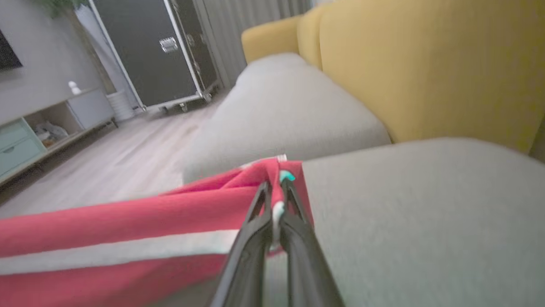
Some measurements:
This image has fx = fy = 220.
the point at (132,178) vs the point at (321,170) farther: point at (132,178)
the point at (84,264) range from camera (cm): 12.8
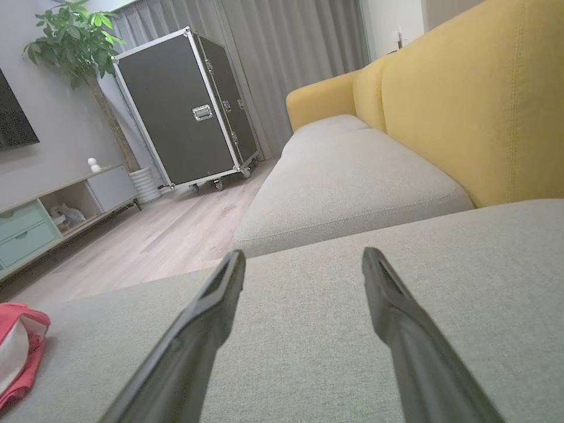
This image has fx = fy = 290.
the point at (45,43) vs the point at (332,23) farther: point at (332,23)
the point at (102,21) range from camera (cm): 293.6
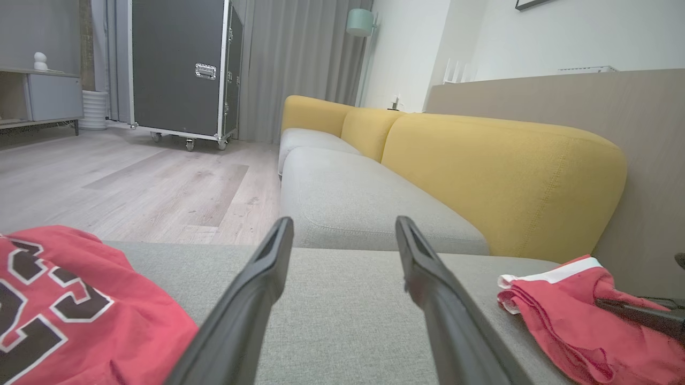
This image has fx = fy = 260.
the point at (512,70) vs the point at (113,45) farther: point at (113,45)
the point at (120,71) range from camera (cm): 281.0
